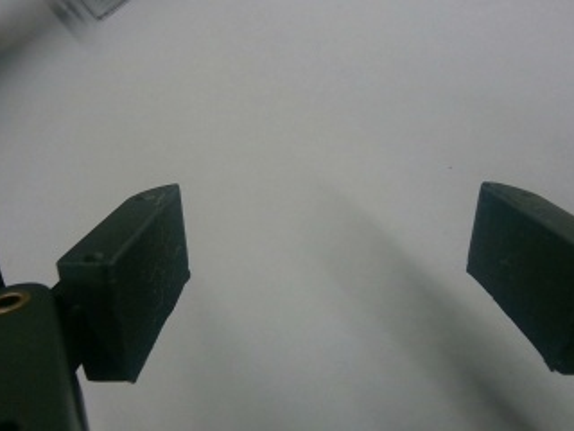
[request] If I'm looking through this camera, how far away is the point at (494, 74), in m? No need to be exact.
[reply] Approximately 0.17 metres.
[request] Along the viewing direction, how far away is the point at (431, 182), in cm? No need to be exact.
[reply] 16 centimetres from the camera.
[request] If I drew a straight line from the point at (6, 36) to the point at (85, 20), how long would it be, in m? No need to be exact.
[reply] It's about 0.10 metres.
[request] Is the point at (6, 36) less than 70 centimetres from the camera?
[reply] Yes
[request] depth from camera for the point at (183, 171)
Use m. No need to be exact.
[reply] Depth: 0.21 metres.
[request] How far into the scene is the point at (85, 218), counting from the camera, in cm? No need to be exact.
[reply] Roughly 22 centimetres from the viewpoint.
